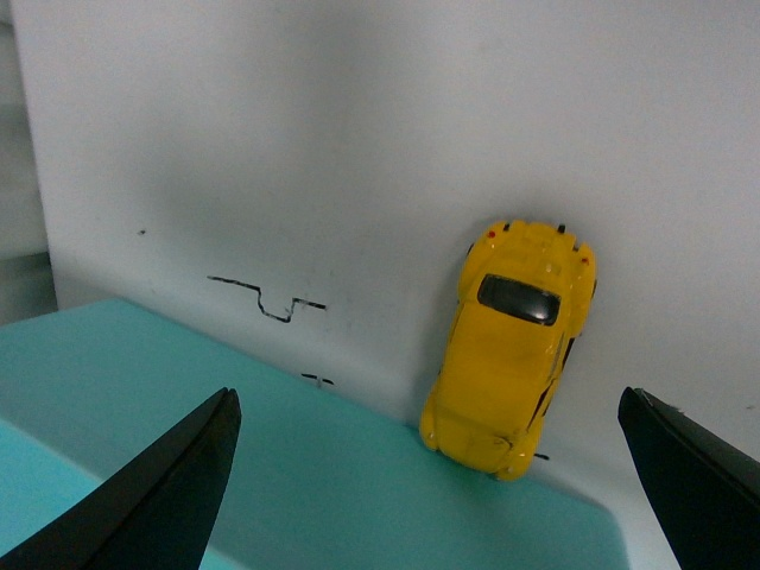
Measure the gap from the fingertips to the thin black scribble @ x=260, y=305. Report lengths in centimetres.
My estimate: 15.5 centimetres.
Could you work out how far sideways the hand needs to shift to line up with the toy @ x=514, y=344? Report lengths in centimetres.
For the toy @ x=514, y=344: 3.5 centimetres right.
How far past the fingertips, in the pointing direction, is the toy @ x=514, y=344? Report lengths in centimetres.
Still 4.7 centimetres.
